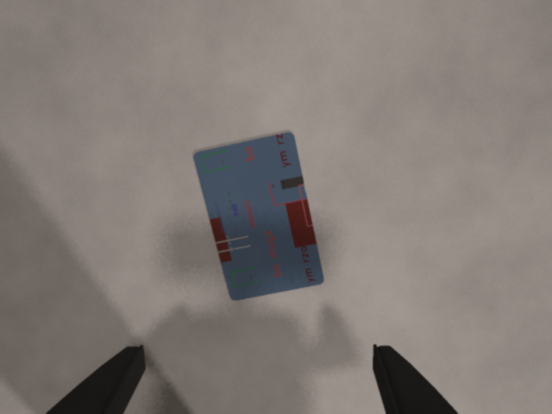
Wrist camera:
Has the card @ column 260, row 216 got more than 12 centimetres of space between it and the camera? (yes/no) yes
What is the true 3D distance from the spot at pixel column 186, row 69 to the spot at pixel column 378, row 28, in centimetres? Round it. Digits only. 10
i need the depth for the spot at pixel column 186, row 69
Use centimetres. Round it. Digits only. 23
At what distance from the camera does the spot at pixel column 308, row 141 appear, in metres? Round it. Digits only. 0.24
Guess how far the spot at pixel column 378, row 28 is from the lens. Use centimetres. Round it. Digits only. 23
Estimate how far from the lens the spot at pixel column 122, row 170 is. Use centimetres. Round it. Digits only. 25
